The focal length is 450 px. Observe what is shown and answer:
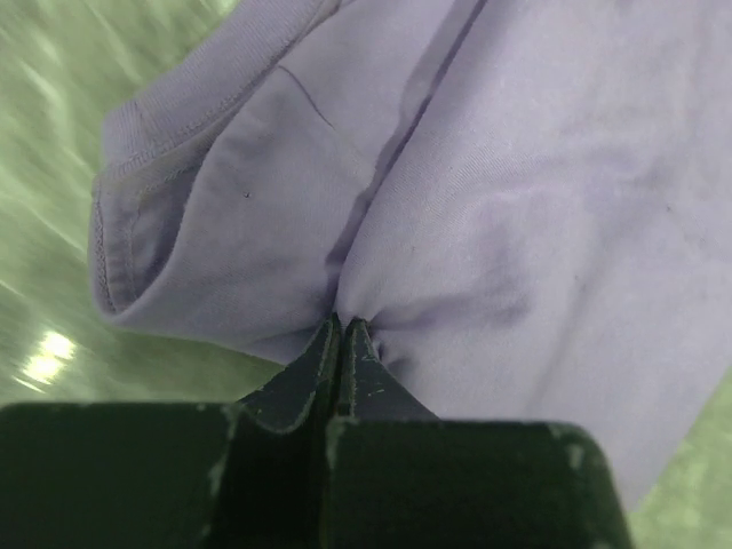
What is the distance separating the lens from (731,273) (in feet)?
0.682

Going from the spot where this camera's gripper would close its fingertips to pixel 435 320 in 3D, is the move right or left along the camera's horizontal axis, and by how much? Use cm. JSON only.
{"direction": "right", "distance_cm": 3.1}

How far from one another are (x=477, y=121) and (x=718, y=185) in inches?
5.01

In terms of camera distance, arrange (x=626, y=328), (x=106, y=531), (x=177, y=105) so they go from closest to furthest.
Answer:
(x=106, y=531), (x=177, y=105), (x=626, y=328)

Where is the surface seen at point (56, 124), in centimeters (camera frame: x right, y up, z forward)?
(-8.3, 4.1, 12.0)

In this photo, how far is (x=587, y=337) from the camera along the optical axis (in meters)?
0.188

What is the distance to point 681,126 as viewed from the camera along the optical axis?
0.180m

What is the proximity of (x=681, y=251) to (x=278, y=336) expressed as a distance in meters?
0.178

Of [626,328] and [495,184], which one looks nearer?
[495,184]

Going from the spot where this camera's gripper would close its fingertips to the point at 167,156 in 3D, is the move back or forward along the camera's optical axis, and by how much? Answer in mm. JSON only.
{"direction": "back", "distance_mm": 24}

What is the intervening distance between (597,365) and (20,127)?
8.72 inches

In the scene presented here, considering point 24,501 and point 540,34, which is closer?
point 24,501

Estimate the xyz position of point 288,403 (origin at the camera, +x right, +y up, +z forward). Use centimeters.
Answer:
(-1.4, -2.2, 8.0)

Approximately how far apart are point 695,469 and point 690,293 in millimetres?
122

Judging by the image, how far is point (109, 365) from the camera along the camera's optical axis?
135mm

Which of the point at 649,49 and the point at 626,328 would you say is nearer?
the point at 649,49

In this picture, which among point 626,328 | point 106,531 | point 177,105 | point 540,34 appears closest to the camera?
point 106,531

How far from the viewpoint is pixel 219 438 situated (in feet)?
0.110

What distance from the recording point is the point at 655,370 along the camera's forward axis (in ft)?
0.680

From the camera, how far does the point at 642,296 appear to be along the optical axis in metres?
0.194

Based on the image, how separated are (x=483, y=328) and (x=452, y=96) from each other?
0.081m

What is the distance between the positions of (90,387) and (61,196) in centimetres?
5.7

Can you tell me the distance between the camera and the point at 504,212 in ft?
0.521

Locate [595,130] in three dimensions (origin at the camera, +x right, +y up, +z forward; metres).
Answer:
(0.086, 0.055, 0.166)

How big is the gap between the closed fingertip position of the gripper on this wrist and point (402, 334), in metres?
0.020

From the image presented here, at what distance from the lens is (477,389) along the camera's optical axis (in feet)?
0.549

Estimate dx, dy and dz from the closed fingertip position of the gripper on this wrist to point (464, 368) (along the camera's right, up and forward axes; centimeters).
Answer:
(4.3, -1.6, 1.4)
